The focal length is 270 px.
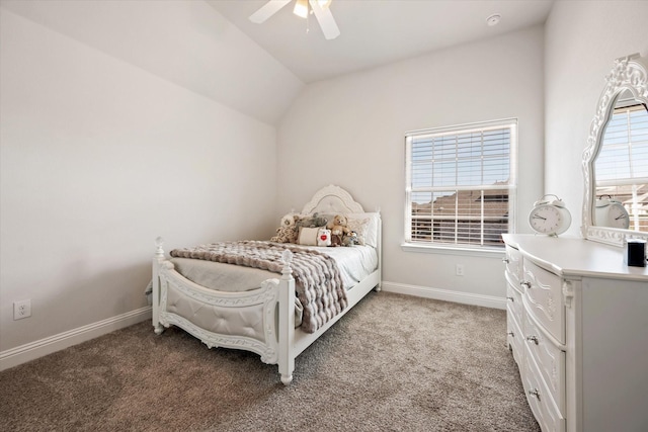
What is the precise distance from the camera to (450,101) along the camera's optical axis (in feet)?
10.1

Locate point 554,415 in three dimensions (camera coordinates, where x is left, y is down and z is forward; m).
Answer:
(-0.87, 0.76, 1.03)

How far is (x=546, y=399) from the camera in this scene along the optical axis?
44.4 inches

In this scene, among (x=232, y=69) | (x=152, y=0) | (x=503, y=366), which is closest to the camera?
(x=503, y=366)

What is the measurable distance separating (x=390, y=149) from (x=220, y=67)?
217cm

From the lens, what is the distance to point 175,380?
65.9 inches

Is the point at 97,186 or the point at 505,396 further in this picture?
the point at 97,186

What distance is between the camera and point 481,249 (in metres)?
2.93

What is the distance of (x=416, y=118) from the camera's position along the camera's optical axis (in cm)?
324

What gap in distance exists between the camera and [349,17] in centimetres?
256

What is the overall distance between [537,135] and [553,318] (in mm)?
2411

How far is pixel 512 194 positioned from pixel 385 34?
2132 mm

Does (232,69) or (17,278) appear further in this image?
(232,69)

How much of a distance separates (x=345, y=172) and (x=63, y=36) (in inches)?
114

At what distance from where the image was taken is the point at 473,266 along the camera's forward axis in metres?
2.96

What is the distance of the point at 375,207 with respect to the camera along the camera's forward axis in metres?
3.49

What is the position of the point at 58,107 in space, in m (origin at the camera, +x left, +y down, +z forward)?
(1.99, -0.81, 2.03)

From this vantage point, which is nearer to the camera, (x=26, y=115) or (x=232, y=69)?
(x=26, y=115)

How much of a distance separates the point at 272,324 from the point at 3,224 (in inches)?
75.8

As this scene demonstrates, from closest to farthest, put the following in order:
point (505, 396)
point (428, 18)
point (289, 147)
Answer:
point (505, 396) → point (428, 18) → point (289, 147)

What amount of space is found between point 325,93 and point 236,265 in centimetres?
288

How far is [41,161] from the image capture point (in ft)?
6.42

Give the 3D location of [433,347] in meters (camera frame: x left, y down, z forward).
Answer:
(-0.85, 1.01, 2.09)
